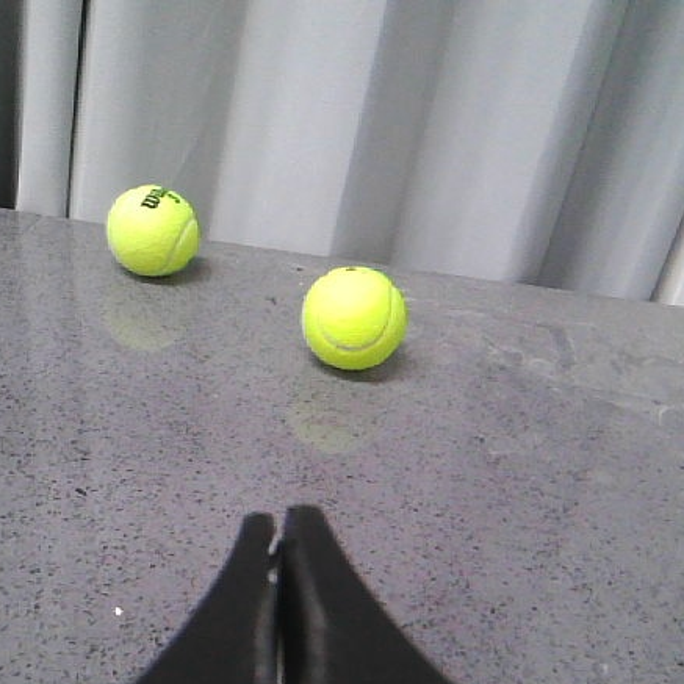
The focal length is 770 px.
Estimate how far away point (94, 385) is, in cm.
44.0
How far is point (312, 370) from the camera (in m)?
0.494
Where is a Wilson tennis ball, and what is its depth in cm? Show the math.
Position in the image: (354, 316)
Endpoints: (302, 318), (406, 318)
Span in the image = 406 − 302 = 104 px
Real span ≈ 6.5 cm
Distance = focal length × real span ÷ span in the image = 770 × 6.5 ÷ 104 = 48.1 cm
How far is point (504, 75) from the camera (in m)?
0.621
